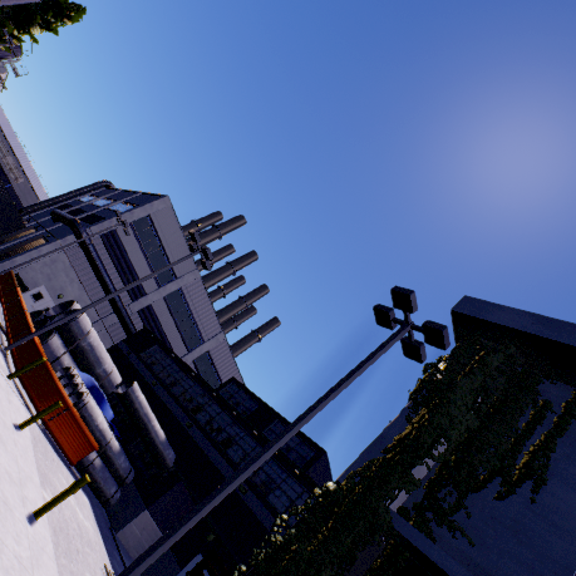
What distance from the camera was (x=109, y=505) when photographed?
2125cm

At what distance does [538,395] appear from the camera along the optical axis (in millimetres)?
8881

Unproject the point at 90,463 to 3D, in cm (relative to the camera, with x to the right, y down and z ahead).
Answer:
(-919, 803, 2012)

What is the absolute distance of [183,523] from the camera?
8.48 m

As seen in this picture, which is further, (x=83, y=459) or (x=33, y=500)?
(x=83, y=459)

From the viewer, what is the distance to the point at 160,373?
30543mm

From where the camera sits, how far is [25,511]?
9.43 meters

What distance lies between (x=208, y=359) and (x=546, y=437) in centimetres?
4027

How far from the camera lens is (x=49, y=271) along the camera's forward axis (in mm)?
34035

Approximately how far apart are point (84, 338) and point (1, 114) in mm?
69849

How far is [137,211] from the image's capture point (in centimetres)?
3671

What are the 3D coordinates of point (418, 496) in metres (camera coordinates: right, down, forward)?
(2.44, 3.80, 7.89)

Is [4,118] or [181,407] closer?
[181,407]

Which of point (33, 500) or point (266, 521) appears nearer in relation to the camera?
point (33, 500)

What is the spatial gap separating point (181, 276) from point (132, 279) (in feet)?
15.4

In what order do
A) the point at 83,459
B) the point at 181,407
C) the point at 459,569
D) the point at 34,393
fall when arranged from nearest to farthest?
1. the point at 459,569
2. the point at 34,393
3. the point at 83,459
4. the point at 181,407

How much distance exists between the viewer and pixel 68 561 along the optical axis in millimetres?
11120

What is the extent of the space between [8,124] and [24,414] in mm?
80287

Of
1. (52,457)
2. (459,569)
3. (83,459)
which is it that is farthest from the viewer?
(83,459)

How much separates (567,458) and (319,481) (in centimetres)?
1874

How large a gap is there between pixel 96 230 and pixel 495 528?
35694mm

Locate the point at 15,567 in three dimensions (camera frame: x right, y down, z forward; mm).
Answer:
(-4552, 4609, 7442)

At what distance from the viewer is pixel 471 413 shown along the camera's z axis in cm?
843
